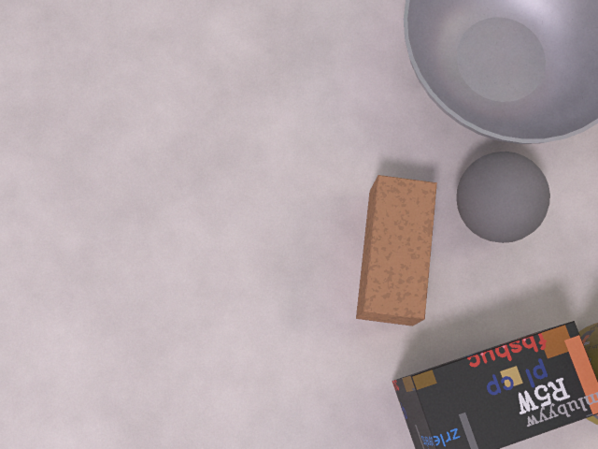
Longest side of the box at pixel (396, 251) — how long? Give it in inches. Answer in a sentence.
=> Measured along its longest side, the box at pixel (396, 251) is about 4.1 inches.
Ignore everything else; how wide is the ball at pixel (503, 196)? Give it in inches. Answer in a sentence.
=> To fit around the ball at pixel (503, 196), the fingers should spread 2.5 inches.
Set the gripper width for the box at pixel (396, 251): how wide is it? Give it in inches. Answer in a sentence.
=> The true width of the box at pixel (396, 251) is 1.9 inches.
